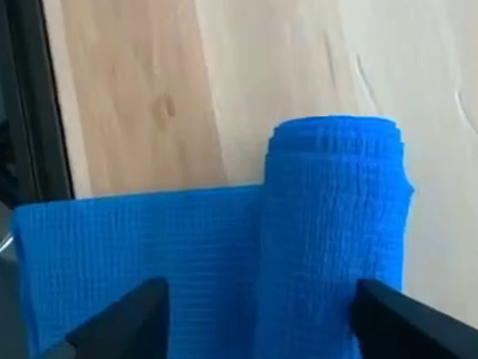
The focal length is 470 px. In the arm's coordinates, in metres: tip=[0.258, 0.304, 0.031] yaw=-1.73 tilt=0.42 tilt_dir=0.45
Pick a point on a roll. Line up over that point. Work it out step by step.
Roll: pixel (331, 259)
Where the gripper would land: (273, 286)
Gap right in the picture ≈ 0.015 m
Gap up in the picture ≈ 0.008 m
Picture right, in the arm's axes = (cos(yaw), sin(yaw)) = (cos(-1.73), sin(-1.73)) = (-0.159, -0.987)
Picture up, in the arm's axes = (-sin(yaw), cos(yaw)) = (0.987, -0.159)
Move = gap right × picture right + gap up × picture up = 0.015 × (-0.159, -0.987) + 0.008 × (0.987, -0.159) = (0.006, -0.016) m
Target = tip + move = (0.258, 0.304) + (0.006, -0.016) = (0.264, 0.288) m
Distance to move = √(0.006² + (-0.016)²) = 0.017 m
Already lined up (within 0.02 m)? 0.017 < 0.02, so yes
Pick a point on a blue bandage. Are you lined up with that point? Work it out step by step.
Blue bandage: pixel (292, 332)
Where the gripper would land: (273, 286)
Gap right in the picture ≈ 0.006 m
Gap up in the picture ≈ -0.010 m
Picture right, in the arm's axes = (cos(yaw), sin(yaw)) = (cos(-1.73), sin(-1.73)) = (-0.159, -0.987)
Picture up, in the arm's axes = (-sin(yaw), cos(yaw)) = (0.987, -0.159)
Move = gap right × picture right + gap up × picture up = 0.006 × (-0.159, -0.987) + (-0.010) × (0.987, -0.159) = (-0.011, -0.004) m
Target = tip + move = (0.258, 0.304) + (-0.011, -0.004) = (0.247, 0.300) m
Distance to move = √((-0.011)² + (-0.004)²) = 0.012 m
Lined up (within 0.02 m)? 0.012 < 0.02, so yes
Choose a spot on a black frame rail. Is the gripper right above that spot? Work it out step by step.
Black frame rail: pixel (32, 70)
Where the gripper would land: (273, 286)
Gap right in the picture ≈ -0.090 m
Gap up in the picture ≈ 0.070 m
Picture right, in the arm's axes = (cos(yaw), sin(yaw)) = (cos(-1.73), sin(-1.73)) = (-0.159, -0.987)
Picture up, in the arm's axes = (-sin(yaw), cos(yaw)) = (0.987, -0.159)
Move = gap right × picture right + gap up × picture up = -0.090 × (-0.159, -0.987) + 0.070 × (0.987, -0.159) = (0.083, 0.078) m
Target = tip + move = (0.258, 0.304) + (0.083, 0.078) = (0.341, 0.382) m
Distance to move = √(0.083² + 0.078²) = 0.114 m
Lined up (within 0.02 m)? 0.114 ≥ 0.02, so no
